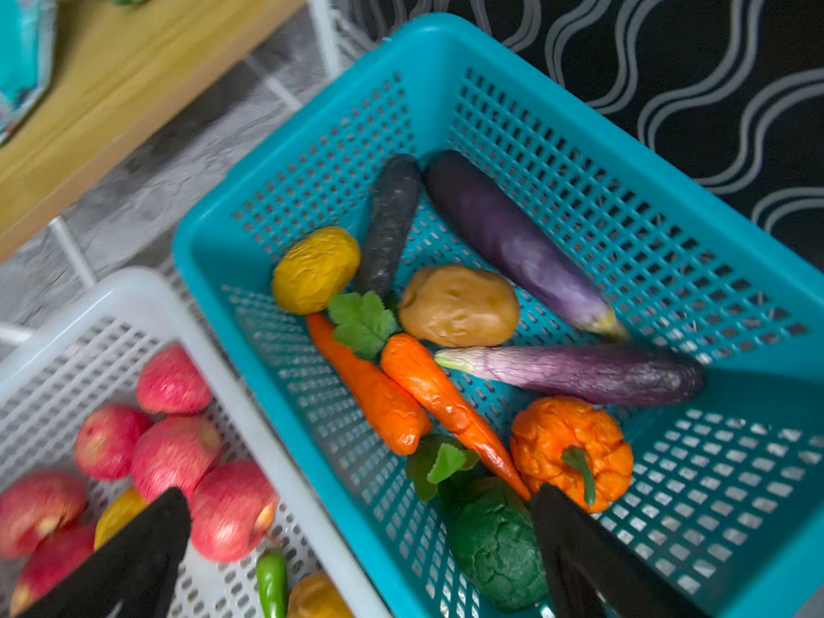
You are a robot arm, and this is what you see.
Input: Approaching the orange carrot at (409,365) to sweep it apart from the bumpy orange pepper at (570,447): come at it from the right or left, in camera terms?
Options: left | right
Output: right
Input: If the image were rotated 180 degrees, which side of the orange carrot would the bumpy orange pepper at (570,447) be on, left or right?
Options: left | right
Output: left
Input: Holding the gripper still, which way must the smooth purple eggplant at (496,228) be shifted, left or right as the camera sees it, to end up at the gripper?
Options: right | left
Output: left
